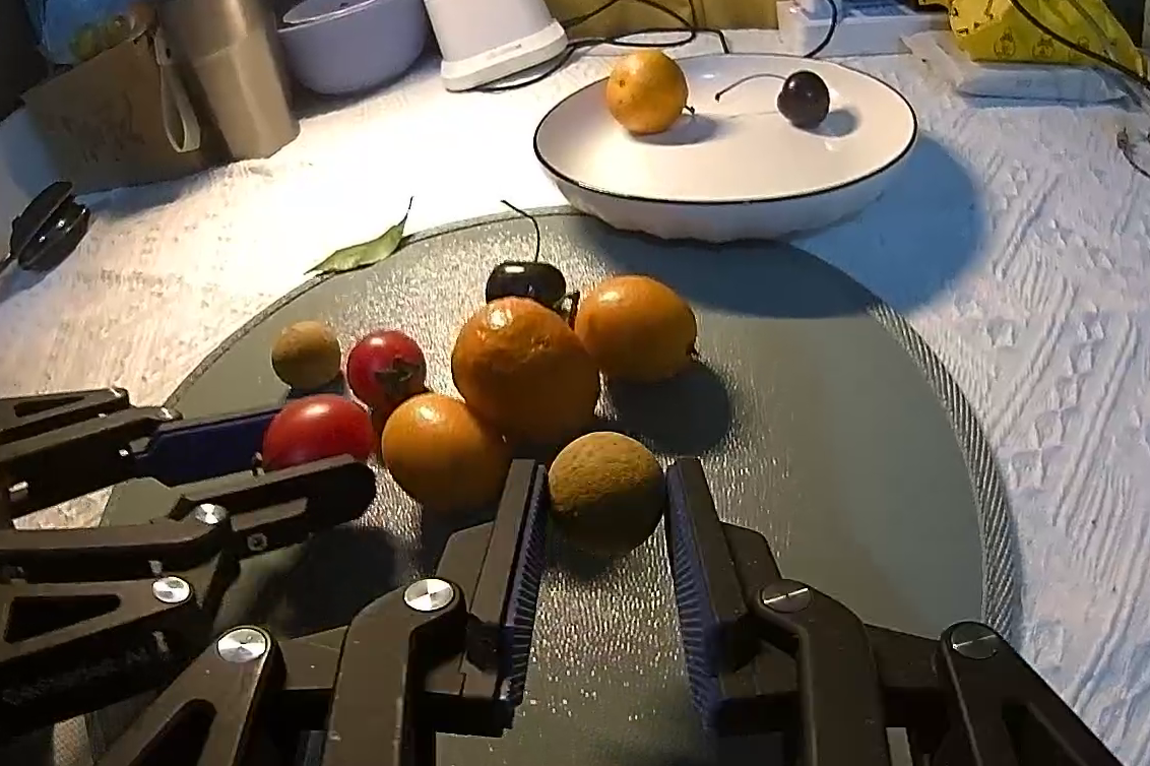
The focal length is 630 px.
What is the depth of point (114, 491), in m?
0.196
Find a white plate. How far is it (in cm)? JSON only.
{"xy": [814, 203], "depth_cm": 20.9}
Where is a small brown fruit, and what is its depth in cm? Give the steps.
Location: (607, 489)
Edge pixels: (553, 464), (659, 519)
Apparent size = sqrt((659 - 553)^2 + (519 - 464)^2) = 119 px
Real size: about 2.3 cm
Depth = focal length * real size / apparent size = 630 * 2.3 / 119 = 12.2 cm
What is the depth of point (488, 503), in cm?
17.0
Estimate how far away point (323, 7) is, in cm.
48.7
